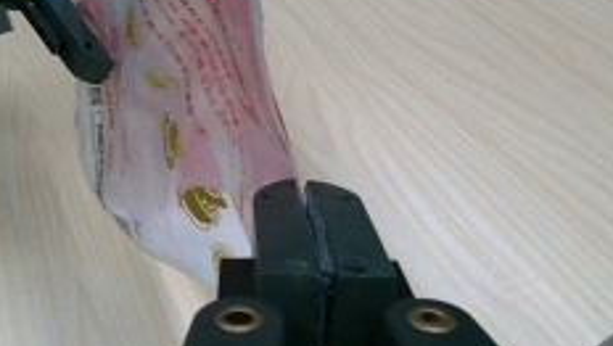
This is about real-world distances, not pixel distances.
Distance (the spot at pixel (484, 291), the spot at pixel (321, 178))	11.3 centimetres.
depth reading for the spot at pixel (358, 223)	9.7 centimetres.
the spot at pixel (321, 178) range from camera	35.1 centimetres.
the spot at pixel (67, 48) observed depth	21.7 centimetres.
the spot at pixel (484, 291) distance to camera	30.0 centimetres.
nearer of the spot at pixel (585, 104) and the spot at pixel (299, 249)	The spot at pixel (299, 249).
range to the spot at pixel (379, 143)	36.6 centimetres.
